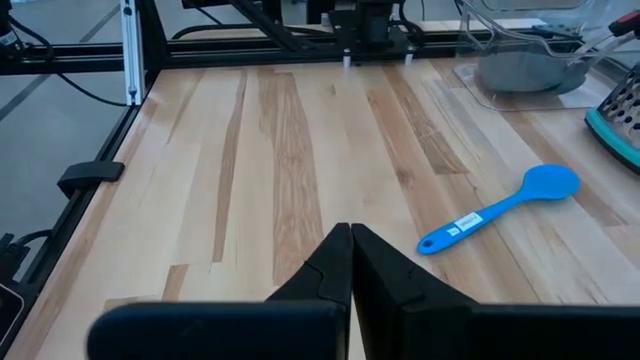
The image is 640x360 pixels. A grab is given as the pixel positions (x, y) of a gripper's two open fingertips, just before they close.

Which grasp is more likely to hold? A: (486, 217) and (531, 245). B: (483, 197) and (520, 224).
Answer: B

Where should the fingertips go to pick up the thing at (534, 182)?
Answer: [[486, 200], [514, 222]]

